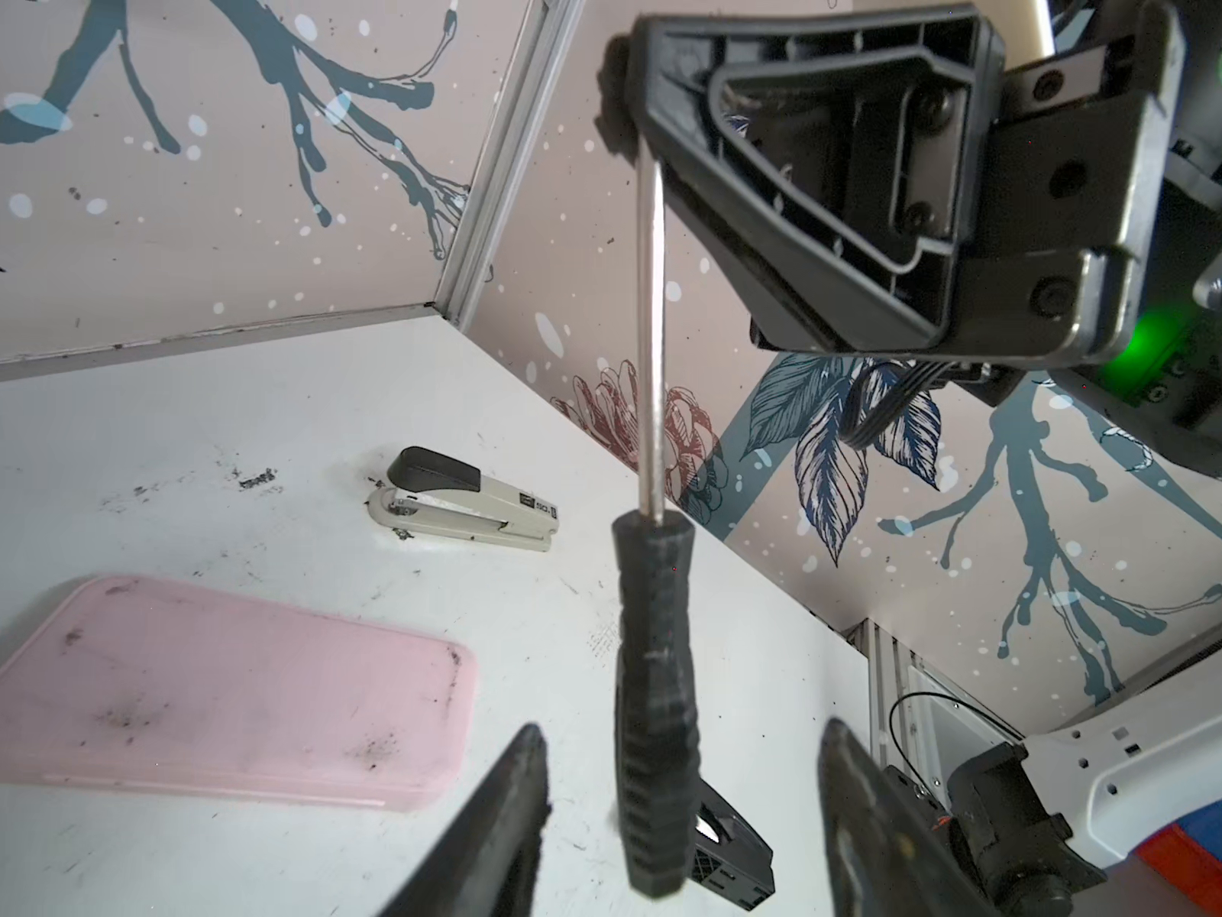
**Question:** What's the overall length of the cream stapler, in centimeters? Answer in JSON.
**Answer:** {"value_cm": 14.3}

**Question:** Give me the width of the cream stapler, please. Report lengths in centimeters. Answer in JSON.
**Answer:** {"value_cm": 6.1}

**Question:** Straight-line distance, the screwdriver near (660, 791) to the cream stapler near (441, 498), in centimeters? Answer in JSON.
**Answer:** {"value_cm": 38.1}

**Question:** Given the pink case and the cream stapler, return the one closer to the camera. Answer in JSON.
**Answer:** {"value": "pink case"}

